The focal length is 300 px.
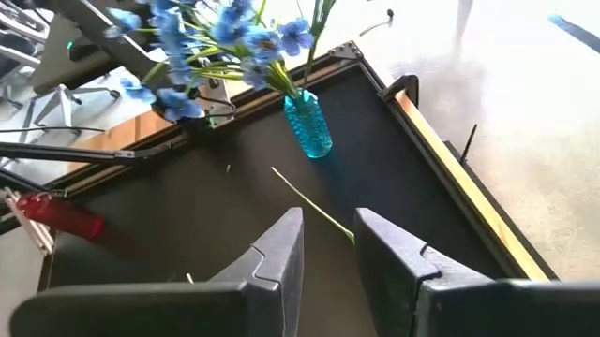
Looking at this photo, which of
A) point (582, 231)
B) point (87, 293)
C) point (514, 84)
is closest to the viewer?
point (87, 293)

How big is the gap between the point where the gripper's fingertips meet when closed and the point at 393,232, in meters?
0.029

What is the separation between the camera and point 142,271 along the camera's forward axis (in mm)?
530

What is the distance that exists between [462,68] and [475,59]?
0.091 m

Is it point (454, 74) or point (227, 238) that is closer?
point (227, 238)

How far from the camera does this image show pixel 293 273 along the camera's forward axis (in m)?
0.074

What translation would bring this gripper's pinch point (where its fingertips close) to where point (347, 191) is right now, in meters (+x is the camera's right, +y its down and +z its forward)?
(0.058, 0.019, 0.393)

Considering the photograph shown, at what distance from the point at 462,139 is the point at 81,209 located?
1.464 meters

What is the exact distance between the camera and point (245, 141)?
2.033 ft

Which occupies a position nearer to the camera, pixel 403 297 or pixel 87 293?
pixel 87 293

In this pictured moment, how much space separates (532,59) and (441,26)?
0.547 meters

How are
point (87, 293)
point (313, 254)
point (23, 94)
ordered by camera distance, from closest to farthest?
point (87, 293)
point (313, 254)
point (23, 94)

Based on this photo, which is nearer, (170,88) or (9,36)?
(170,88)

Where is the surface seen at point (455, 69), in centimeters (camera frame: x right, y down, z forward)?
(81.8, -54.2, 165.5)

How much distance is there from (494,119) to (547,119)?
0.209 meters

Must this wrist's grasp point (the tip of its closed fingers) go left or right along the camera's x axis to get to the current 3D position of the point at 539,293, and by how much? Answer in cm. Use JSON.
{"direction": "right", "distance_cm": 1.7}

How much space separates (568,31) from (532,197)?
40.42 inches

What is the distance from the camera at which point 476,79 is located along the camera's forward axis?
62.33 inches

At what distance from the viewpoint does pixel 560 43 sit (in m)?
1.554

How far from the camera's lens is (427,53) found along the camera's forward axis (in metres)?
1.763

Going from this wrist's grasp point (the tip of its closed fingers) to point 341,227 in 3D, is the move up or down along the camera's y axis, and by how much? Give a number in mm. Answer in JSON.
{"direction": "down", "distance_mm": 71}

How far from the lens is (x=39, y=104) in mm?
2562

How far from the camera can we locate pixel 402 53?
5.966ft

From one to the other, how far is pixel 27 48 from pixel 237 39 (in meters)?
2.447

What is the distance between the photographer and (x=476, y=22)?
1.787 meters

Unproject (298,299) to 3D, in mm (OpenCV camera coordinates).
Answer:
(-2, 38, 88)

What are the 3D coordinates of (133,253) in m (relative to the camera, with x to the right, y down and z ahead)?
(-0.315, 0.155, 0.555)
